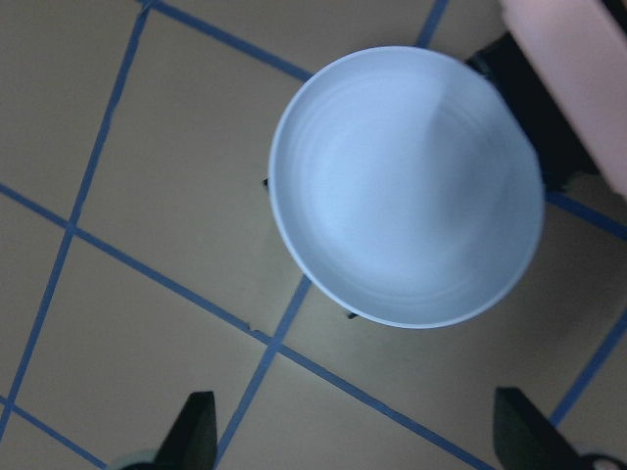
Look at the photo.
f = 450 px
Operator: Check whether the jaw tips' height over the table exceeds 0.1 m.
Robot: yep
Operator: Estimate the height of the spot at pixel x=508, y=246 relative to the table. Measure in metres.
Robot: 0.024
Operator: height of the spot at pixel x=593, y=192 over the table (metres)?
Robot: 0.000
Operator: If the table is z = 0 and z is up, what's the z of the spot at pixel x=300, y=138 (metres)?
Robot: 0.018
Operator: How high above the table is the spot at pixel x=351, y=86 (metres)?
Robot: 0.017
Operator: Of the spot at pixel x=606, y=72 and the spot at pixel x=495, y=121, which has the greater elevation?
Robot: spot at pixel x=606, y=72
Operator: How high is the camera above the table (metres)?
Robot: 0.379
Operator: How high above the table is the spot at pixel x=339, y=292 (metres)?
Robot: 0.039
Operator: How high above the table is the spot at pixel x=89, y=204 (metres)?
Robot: 0.000
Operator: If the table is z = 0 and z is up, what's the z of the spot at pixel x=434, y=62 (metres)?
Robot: 0.022
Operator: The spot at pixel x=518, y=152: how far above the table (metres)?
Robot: 0.020
